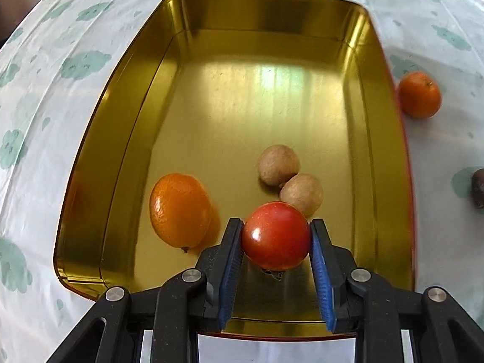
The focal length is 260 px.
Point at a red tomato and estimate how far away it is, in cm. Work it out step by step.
Position in the image: (277, 236)
Edge pixels: (249, 216), (304, 257)
Apparent span = √((304 − 249)² + (257 − 216)²) = 69 px
Actual span ≈ 2.9 cm
Depth = focal length × actual span / apparent span = 260 × 2.9 / 69 = 10.9 cm
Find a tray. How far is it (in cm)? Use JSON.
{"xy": [225, 74], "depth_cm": 20.0}
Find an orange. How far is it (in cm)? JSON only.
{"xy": [181, 209], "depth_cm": 12.3}
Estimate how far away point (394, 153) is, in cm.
13.6
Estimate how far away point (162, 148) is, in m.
0.169
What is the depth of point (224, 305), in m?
0.070
